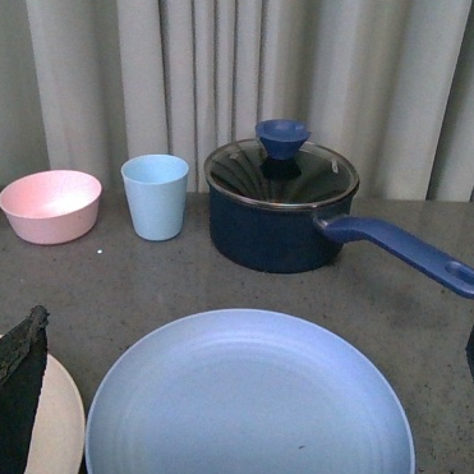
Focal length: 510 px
distance camera to the light blue plate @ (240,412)	15.2 in.
lateral move to align with the long handle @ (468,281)	Right 7.1 in.
the long handle distance along gripper axis	8.8 in.
Up/down (gripper camera) from the gripper's centerline to the light blue plate	Down.
